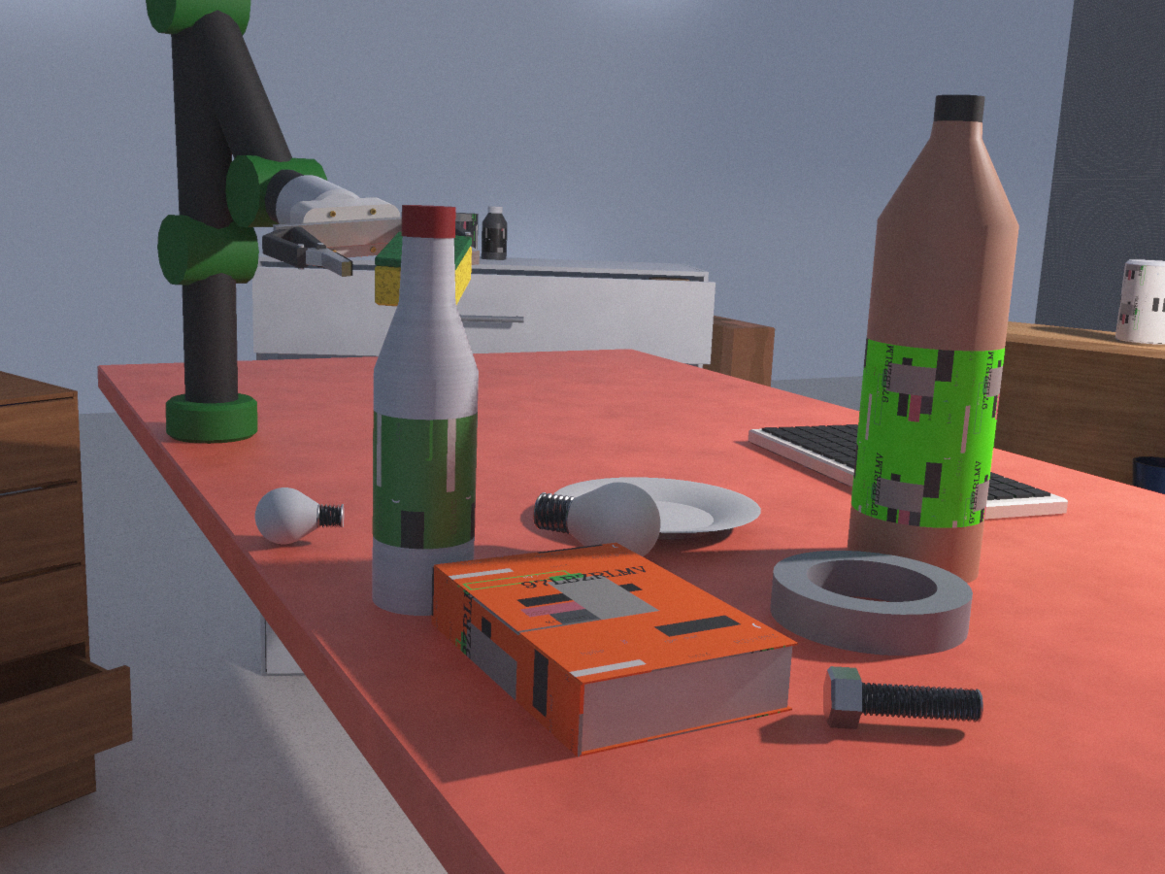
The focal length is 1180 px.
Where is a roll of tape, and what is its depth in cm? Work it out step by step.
Location: (870, 619)
Edges: (771, 591), (970, 614)
Size in pixels = sqrt((970 - 771)**2 + (614 - 591)**2) = 200 px
Actual size ~ 11.1 cm
Depth = focal length * actual size / size in pixels = 1180 * 11.1 / 200 = 65.5 cm
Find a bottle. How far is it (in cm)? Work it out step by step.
Location: (935, 351)
Edges: (867, 327), (1004, 343)
Size in pixels = sqrt((1004 - 867)**2 + (343 - 327)**2) = 138 px
Actual size ~ 8.5 cm
Depth = focal length * actual size / size in pixels = 1180 * 8.5 / 138 = 72.7 cm
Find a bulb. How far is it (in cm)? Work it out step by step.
Location: (293, 516)
Edges: (255, 515), (343, 515)
Size in pixels = 343 - 255 = 88 px
Actual size ~ 5.7 cm
Depth = focal length * actual size / size in pixels = 1180 * 5.7 / 88 = 76.4 cm
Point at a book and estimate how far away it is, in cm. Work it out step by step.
Location: (610, 645)
Edges: (476, 664), (771, 628)
Size in pixels = sqrt((771 - 476)**2 + (664 - 628)**2) = 297 px
Actual size ~ 15.1 cm
Depth = focal length * actual size / size in pixels = 1180 * 15.1 / 297 = 60.0 cm
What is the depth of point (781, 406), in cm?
140.3
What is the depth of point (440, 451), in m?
0.662
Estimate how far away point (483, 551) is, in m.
0.804
